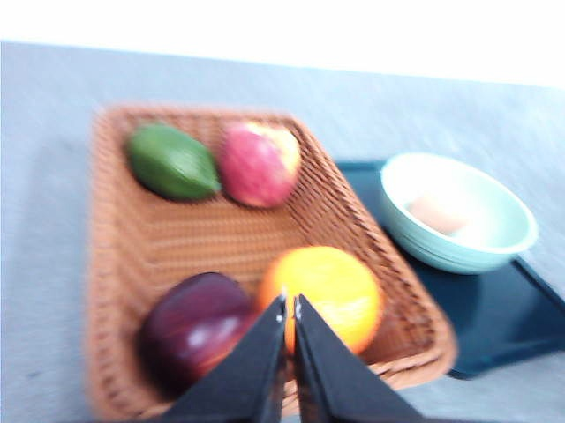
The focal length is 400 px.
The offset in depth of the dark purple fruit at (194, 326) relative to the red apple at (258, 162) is -12.8 centimeters.
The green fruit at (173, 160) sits 32.9 centimeters from the camera.
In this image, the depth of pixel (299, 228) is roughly 36.4 centimeters.
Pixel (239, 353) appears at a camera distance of 8.9 centimeters.
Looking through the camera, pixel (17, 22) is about 55.3 centimeters away.
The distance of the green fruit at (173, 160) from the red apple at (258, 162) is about 6.9 centimeters.
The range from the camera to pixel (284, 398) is 18.6 centimeters.
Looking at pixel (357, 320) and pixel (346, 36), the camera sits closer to pixel (357, 320).
